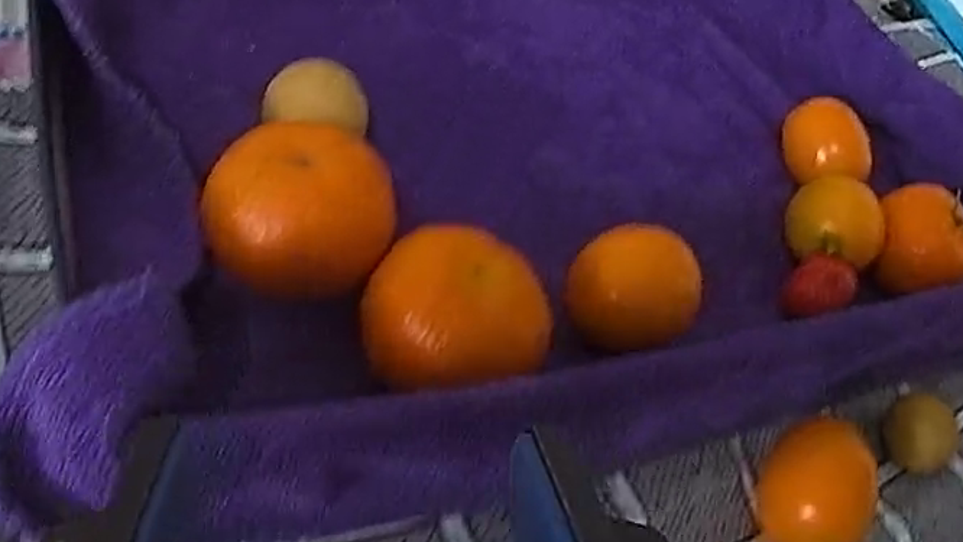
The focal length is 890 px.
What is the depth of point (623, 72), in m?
0.296
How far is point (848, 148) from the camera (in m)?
0.268
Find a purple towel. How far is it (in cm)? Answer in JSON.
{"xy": [573, 55], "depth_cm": 29.4}
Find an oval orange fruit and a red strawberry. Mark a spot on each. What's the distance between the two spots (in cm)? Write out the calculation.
Oval orange fruit: at (300, 217), depth ≈ 18.1 cm
Red strawberry: at (822, 284), depth ≈ 22.9 cm
Gap in the image plane ≈ 14.5 cm
Depth gap = 22.9 − 18.1 = 4.8 cm
Distance = √(gap in the image plane² + depth gap²) = √(14.5² + 4.8²) = 15.3 cm
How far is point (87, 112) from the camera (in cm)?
20.1
